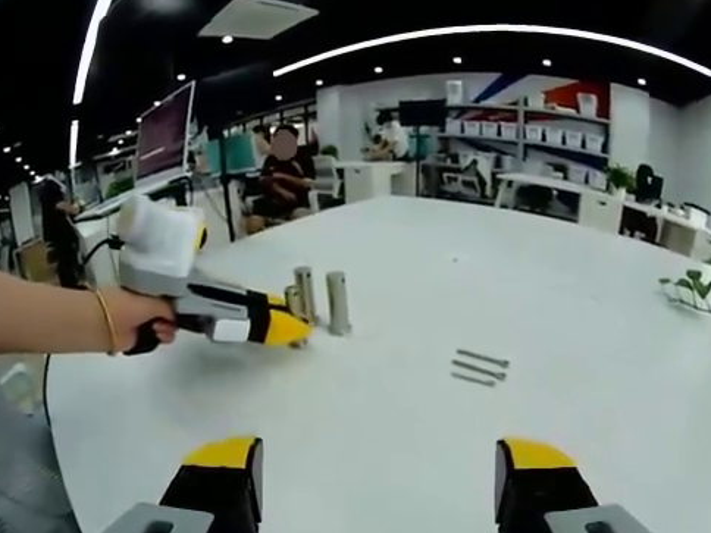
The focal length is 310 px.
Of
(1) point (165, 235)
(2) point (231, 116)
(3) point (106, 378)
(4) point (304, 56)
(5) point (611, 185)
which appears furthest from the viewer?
(4) point (304, 56)

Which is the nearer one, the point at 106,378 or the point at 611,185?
the point at 106,378

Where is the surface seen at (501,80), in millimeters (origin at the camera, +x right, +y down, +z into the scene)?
(2473, -3347, 4300)

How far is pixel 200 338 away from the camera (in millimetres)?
317

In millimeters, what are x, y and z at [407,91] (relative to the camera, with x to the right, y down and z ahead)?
(936, -3299, 5127)

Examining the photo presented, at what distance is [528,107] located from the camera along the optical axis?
395.4 centimetres

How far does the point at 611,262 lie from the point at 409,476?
647 mm

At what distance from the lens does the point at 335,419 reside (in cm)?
21.0

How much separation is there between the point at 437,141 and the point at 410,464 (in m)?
5.600

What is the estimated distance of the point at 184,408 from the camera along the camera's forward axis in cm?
21.5

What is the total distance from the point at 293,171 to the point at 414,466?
2585 millimetres

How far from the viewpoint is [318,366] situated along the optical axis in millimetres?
269

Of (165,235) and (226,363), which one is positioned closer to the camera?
(165,235)

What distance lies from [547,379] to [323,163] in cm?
391.3

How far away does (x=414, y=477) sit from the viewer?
158mm

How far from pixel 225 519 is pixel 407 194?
13.534ft

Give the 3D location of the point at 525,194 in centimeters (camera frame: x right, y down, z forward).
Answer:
(206.9, -94.4, 338.3)

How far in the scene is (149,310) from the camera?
0.207m

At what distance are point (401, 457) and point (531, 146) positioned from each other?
521.9 cm

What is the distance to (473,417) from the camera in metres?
0.200

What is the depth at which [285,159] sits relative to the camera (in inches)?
97.66

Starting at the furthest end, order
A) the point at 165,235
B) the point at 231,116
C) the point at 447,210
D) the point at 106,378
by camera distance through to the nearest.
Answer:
the point at 231,116 → the point at 447,210 → the point at 106,378 → the point at 165,235

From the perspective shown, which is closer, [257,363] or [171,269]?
[171,269]
